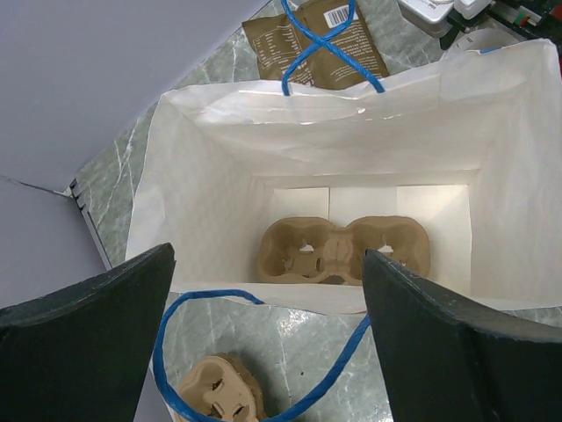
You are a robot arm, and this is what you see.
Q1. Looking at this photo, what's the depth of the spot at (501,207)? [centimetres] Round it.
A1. Around 29cm.

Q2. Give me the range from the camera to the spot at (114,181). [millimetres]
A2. Its depth is about 657mm.

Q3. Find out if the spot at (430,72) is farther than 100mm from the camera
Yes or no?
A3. Yes.

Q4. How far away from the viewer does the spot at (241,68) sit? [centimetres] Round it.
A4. Around 62cm.

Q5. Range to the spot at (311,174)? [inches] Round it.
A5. Depth: 18in.

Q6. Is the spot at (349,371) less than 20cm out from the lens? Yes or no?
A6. No.

